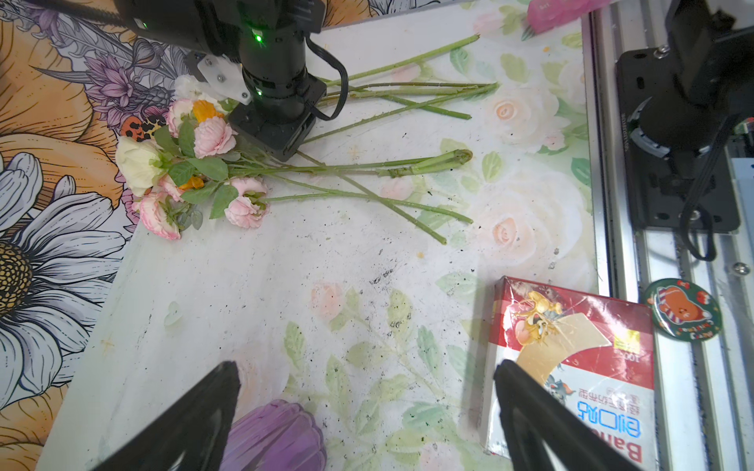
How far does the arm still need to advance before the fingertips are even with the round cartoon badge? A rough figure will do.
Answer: 106 millimeters.
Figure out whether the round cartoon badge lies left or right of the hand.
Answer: Right.
